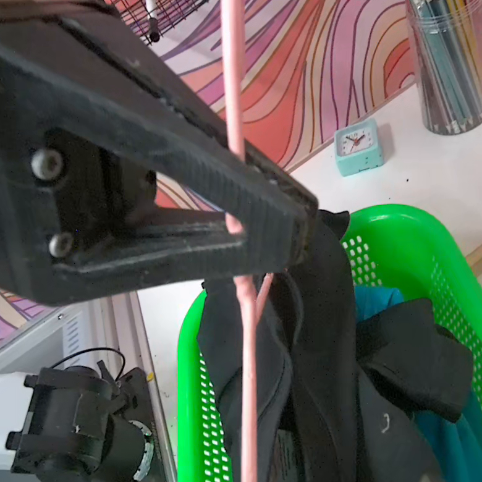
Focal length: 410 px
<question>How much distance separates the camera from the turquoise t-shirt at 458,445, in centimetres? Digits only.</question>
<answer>29.6</answer>
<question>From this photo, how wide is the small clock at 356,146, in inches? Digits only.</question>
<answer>2.4</answer>
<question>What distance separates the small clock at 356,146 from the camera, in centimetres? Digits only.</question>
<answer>55.9</answer>
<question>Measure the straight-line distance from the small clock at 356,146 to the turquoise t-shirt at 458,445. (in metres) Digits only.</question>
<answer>0.376</answer>
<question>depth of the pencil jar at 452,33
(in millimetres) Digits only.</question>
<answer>442</answer>
